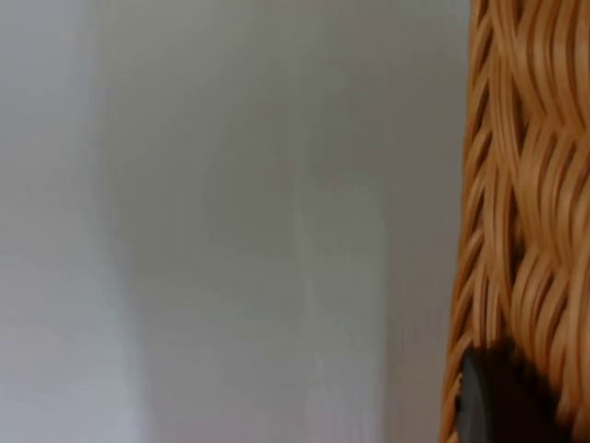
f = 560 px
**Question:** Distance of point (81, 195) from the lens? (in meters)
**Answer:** 0.146 m.

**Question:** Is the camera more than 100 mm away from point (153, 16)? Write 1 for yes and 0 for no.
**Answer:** 1

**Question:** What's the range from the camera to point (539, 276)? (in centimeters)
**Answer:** 10.4 cm.

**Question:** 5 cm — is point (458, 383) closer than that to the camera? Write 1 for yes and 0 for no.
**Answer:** 0

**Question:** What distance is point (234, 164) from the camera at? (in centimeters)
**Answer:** 16.4 cm.

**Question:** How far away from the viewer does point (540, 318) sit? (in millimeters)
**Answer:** 102 mm.

